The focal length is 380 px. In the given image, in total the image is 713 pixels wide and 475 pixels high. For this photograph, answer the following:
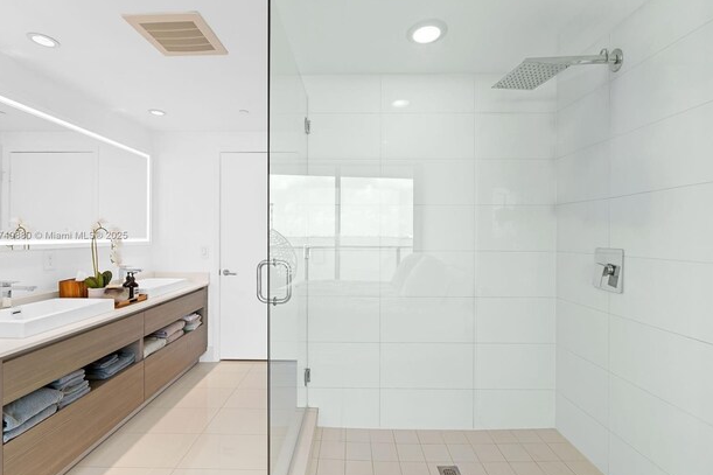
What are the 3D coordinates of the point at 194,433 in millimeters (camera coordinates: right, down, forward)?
(-1018, 1228, 2382)

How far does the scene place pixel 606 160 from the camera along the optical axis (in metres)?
1.61

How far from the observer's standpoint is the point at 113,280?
10.2 feet

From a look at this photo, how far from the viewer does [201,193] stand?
372 cm

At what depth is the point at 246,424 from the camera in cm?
253

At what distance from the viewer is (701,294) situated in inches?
50.6

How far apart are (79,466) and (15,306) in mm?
980

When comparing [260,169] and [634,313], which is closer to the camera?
[634,313]

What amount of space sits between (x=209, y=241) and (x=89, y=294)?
4.17 ft

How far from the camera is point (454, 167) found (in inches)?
66.6

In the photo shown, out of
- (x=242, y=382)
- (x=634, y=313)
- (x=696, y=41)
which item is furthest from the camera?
(x=242, y=382)

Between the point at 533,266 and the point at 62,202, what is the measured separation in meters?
2.97

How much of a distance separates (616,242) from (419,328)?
90 cm

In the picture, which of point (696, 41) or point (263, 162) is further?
point (263, 162)

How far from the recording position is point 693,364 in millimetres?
1315

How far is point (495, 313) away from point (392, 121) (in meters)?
0.98

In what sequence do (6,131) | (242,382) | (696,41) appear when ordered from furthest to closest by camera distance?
(242,382) > (6,131) > (696,41)

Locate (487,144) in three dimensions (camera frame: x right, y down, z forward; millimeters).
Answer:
(564, -404, 1655)

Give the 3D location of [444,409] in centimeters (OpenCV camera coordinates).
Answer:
(40, 78, 174)

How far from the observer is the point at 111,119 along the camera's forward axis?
3.10 meters

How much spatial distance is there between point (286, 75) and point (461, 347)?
141 centimetres

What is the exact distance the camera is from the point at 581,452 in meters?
1.63

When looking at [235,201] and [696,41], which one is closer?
[696,41]
